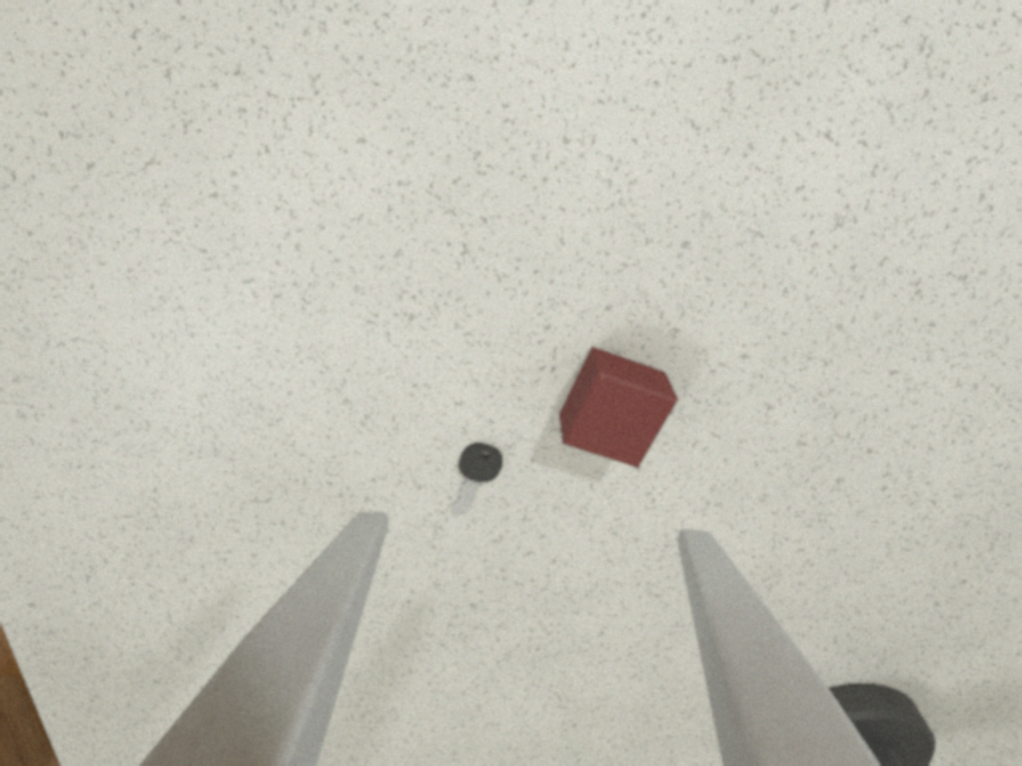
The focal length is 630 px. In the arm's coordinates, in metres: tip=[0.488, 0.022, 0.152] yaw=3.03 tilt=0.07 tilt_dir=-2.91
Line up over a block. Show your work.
Block: at (617, 407)
Where the gripper would land: (522, 310)
Gap right in the picture ≈ 0.037 m
Gap up in the picture ≈ -0.029 m
Picture right, in the arm's axes = (cos(yaw), sin(yaw)) = (cos(3.03), sin(3.03)) = (-0.994, 0.111)
Picture up, in the arm's axes = (-sin(yaw), cos(yaw)) = (-0.111, -0.994)
Move = gap right * picture right + gap up * picture up = 0.037 * (-0.994, 0.111) + (-0.029) * (-0.111, -0.994) = (-0.034, 0.033) m
Target = tip + move = (0.488, 0.022) + (-0.034, 0.033) = (0.454, 0.055) m
Distance to move = sqrt((-0.034)^2 + 0.033^2) = 0.047 m
Lined up already (within 0.02 m)? 0.047 >= 0.02, so no
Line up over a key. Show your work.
Key: at (476, 473)
Where the gripper would land: (522, 310)
Gap right in the picture ≈ -0.019 m
Gap up in the picture ≈ -0.079 m
Picture right, in the arm's axes = (cos(yaw), sin(yaw)) = (cos(3.03), sin(3.03)) = (-0.994, 0.111)
Picture up, in the arm's axes = (-sin(yaw), cos(yaw)) = (-0.111, -0.994)
Move = gap right * picture right + gap up * picture up = -0.019 * (-0.994, 0.111) + (-0.079) * (-0.111, -0.994) = (0.028, 0.076) m
Target = tip + move = (0.488, 0.022) + (0.028, 0.076) = (0.516, 0.098) m
Distance to move = sqrt(0.028^2 + 0.076^2) = 0.081 m
Lined up already (within 0.02 m)? 0.081 >= 0.02, so no
